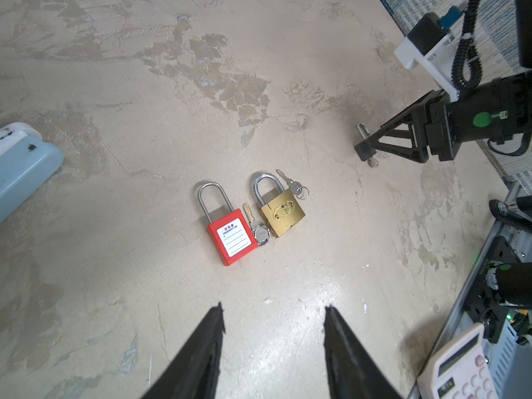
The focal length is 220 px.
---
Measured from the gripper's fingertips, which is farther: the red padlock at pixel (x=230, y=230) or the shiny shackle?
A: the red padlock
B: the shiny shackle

B

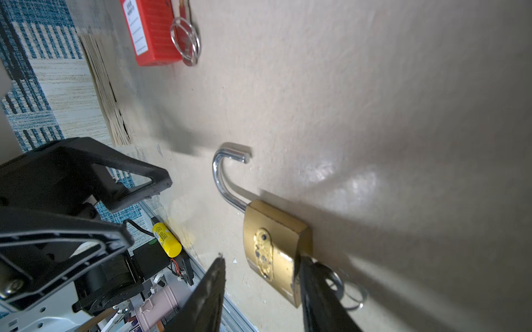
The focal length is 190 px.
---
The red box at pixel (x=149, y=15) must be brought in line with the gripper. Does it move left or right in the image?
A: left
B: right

B

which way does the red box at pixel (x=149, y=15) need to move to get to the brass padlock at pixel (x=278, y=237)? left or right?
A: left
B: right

B

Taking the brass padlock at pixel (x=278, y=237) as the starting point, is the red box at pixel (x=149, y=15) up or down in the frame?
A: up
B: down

A

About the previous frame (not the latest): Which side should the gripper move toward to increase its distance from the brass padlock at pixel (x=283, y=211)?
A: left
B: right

A

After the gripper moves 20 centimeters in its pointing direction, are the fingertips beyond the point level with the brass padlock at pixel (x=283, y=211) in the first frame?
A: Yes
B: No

A

